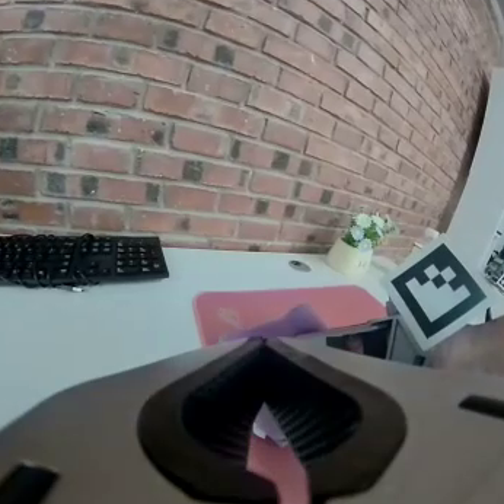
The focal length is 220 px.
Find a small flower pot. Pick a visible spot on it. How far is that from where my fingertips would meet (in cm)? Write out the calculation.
Where the fingertips would meet: at (278, 335), depth ≈ 11.0 cm
Small flower pot: at (344, 260), depth ≈ 55.7 cm
Ahead = object depth − fingertip depth = 55.7 − 11.0 = 44.7 cm
Right of the fingertips ≈ 20.5 cm
Down from the fingertips ≈ 1.5 cm
Straight-line distance = √(ahead² + right² + down²) = √(44.7² + 20.5² + 1.5²) = 49.2 cm
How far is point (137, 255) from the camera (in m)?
0.338
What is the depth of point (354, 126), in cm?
54.5
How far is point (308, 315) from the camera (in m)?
0.239
